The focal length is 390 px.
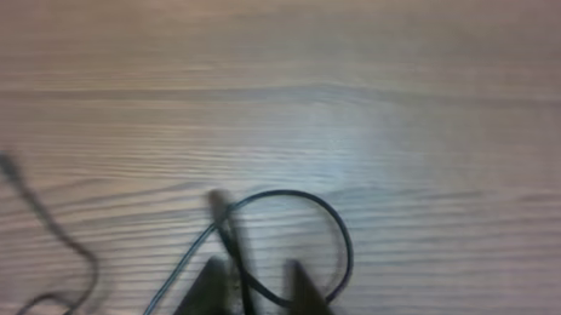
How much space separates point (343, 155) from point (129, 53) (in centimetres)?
24.8

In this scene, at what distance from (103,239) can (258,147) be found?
17.2cm

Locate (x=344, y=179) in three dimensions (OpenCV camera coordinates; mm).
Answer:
(59, 20, 371)

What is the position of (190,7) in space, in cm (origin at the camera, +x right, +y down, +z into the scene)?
(-9.7, -16.2, 41.2)

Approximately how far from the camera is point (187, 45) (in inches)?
15.91

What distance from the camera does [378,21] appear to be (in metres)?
0.398

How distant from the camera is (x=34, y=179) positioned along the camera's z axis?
385 mm

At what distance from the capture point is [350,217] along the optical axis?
1.197 ft

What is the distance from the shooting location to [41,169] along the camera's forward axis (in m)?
0.387

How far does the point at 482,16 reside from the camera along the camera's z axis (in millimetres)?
393

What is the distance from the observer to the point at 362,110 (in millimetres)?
382

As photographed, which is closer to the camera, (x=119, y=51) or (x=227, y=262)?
(x=227, y=262)

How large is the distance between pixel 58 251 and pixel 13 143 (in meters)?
0.124

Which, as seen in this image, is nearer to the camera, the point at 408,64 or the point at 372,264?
the point at 372,264

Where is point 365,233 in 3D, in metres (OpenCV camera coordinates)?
(0.076, 0.068, 0.362)

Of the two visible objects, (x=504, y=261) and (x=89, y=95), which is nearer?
(x=504, y=261)

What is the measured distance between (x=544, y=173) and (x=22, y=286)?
1.623 ft

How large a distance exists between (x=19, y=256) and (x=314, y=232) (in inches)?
11.17

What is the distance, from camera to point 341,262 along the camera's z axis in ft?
1.176

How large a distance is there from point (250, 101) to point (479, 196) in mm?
229

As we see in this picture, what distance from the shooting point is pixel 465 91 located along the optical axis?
38.1cm
